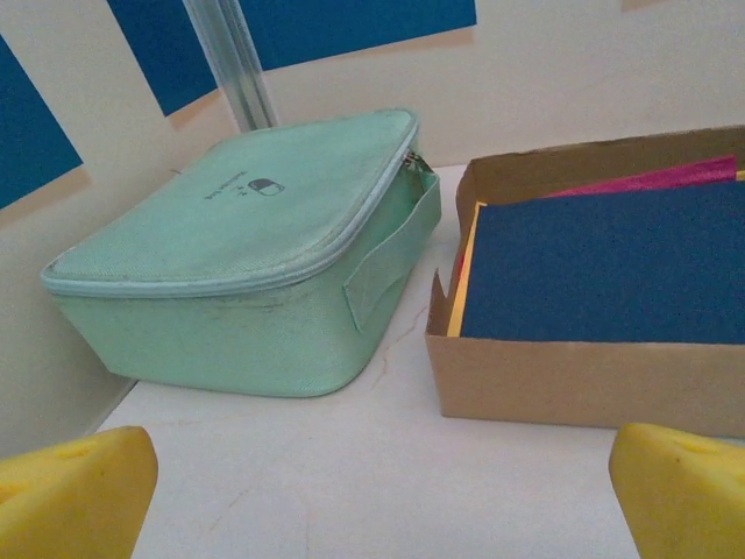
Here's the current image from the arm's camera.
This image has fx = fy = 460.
Operator: How far from the tips of my gripper is the bag near <254, 278>?
Robot: 15.7 centimetres
Operator: How far does the cardboard tray near <687, 387> sit to either side of the jaws?
Robot: 12.6 centimetres right
Operator: How far to go forward till I'm level with the cardboard tray near <687, 387>?
Robot: 7.9 centimetres
